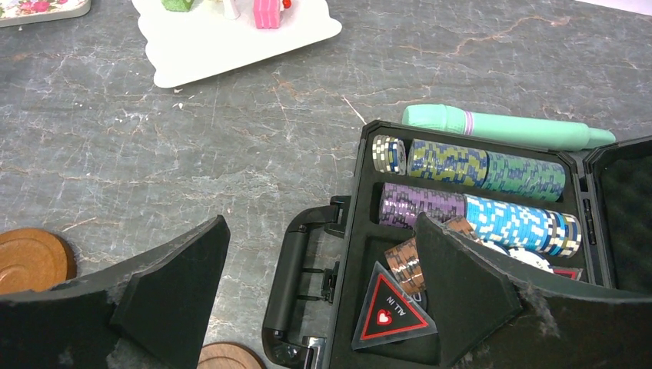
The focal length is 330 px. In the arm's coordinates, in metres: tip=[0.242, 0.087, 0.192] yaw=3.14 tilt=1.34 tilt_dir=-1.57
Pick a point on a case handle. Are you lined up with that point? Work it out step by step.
Case handle: pixel (286, 353)
Spot straight below the gripper: (322, 279)
Offset right in the picture ≈ -0.030 m
Offset up in the picture ≈ -0.055 m
Picture right, in the arm's axes = (cos(yaw), sin(yaw)) = (cos(3.14), sin(3.14)) = (-1.000, 0.002)
Picture up, in the arm's axes = (-sin(yaw), cos(yaw)) = (-0.002, -1.000)
Move = offset right × picture right + offset up × picture up = -0.030 × (-1.000, 0.002) + (-0.055) × (-0.002, -1.000) = (0.030, 0.055) m
Target = tip + move = (0.242, 0.087) + (0.030, 0.055) = (0.272, 0.142) m
Distance to move = √(0.030² + 0.055²) = 0.063 m
Lined up (within 0.02 m)? 0.063 ≥ 0.02, so no
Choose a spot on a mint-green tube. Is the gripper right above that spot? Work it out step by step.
Mint-green tube: pixel (544, 134)
Spot straight below the gripper: (322, 279)
Offset right in the picture ≈ 0.240 m
Offset up in the picture ≈ 0.155 m
Picture right, in the arm's axes = (cos(yaw), sin(yaw)) = (cos(3.14), sin(3.14)) = (-1.000, 0.002)
Picture up, in the arm's axes = (-sin(yaw), cos(yaw)) = (-0.002, -1.000)
Move = offset right × picture right + offset up × picture up = 0.240 × (-1.000, 0.002) + 0.155 × (-0.002, -1.000) = (-0.240, -0.155) m
Target = tip + move = (0.242, 0.087) + (-0.240, -0.155) = (0.002, -0.068) m
Distance to move = √((-0.240)² + (-0.155)²) = 0.286 m
Lined up (within 0.02 m)? 0.286 ≥ 0.02, so no
